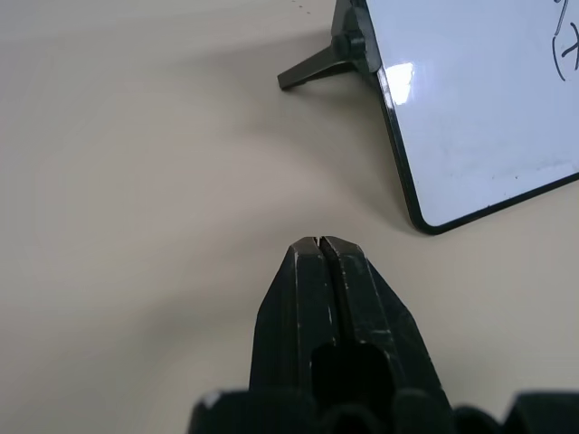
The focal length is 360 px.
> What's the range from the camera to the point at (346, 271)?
Approximately 7.3 centimetres.
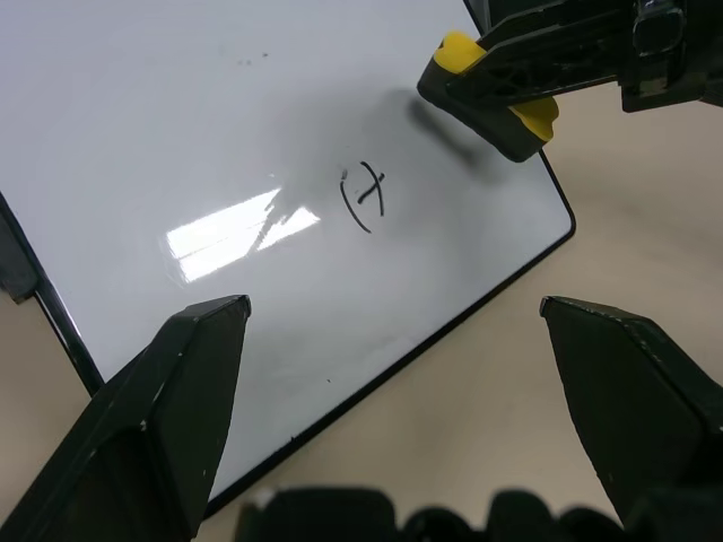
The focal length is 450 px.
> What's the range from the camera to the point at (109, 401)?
Approximately 6.2 centimetres.
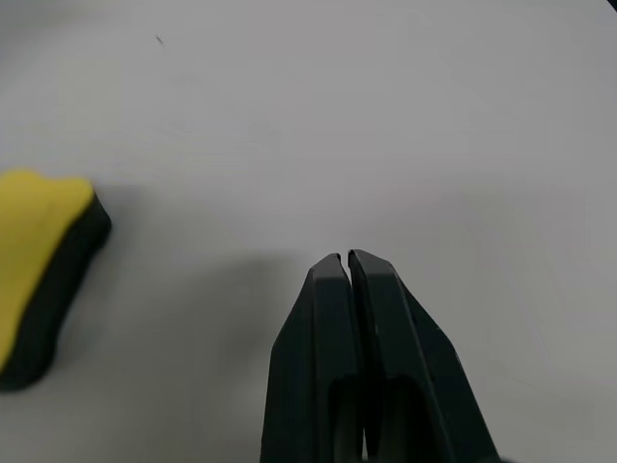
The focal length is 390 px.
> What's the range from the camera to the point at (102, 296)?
Approximately 12.0 centimetres.
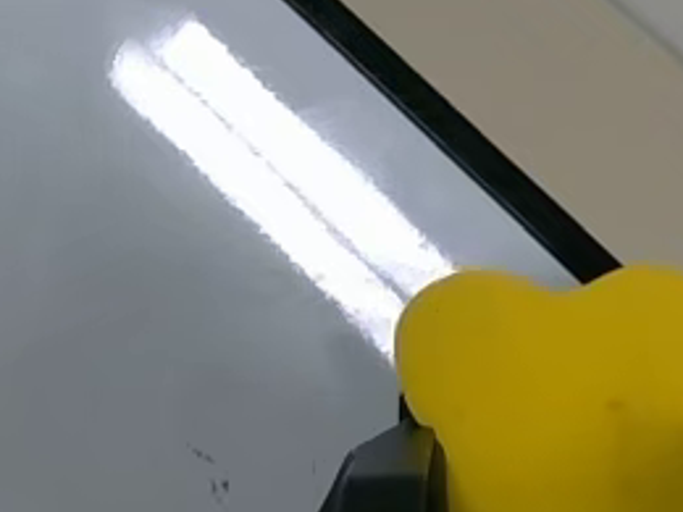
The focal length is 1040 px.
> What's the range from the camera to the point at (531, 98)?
Approximately 12.9 centimetres.
